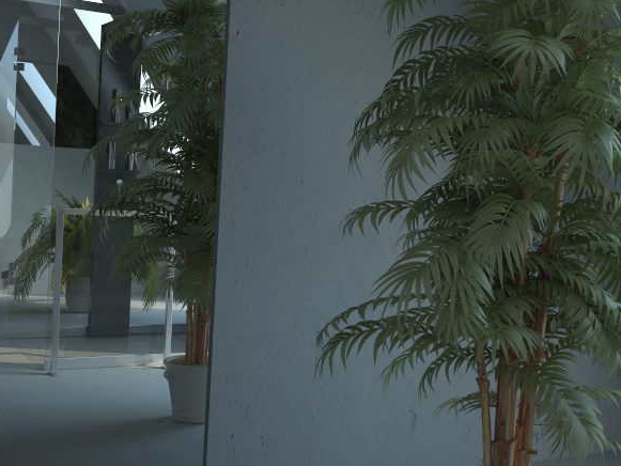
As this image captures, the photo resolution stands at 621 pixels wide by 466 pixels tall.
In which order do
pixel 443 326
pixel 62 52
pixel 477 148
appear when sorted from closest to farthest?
pixel 443 326 < pixel 477 148 < pixel 62 52

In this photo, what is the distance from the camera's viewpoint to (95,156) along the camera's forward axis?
289cm

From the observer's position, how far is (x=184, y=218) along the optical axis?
3.04 metres

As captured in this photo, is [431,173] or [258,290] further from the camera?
[431,173]

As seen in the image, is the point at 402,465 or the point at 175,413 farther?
the point at 402,465

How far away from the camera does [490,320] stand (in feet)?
6.88

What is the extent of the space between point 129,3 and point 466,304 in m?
1.54

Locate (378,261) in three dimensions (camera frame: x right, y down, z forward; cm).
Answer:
(24, 10, 337)

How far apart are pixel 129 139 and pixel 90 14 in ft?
1.25

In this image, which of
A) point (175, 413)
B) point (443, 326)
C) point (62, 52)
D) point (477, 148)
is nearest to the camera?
point (443, 326)

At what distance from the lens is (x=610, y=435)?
13.1 ft

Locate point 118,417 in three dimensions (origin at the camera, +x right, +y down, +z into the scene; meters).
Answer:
(-0.59, 0.57, 2.99)

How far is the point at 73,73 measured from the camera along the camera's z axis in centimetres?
285

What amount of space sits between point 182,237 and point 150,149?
0.97 feet

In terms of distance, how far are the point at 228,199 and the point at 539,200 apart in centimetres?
117

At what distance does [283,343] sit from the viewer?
3.22m

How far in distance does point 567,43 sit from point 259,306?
4.69ft

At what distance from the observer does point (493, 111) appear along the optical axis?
2.24 metres

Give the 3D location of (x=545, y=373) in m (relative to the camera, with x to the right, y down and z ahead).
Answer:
(0.55, 0.33, 2.18)

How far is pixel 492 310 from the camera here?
2.12 m

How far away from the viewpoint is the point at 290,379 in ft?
10.6

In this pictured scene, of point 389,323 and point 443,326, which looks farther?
point 389,323

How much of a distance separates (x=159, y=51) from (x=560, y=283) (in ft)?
4.77
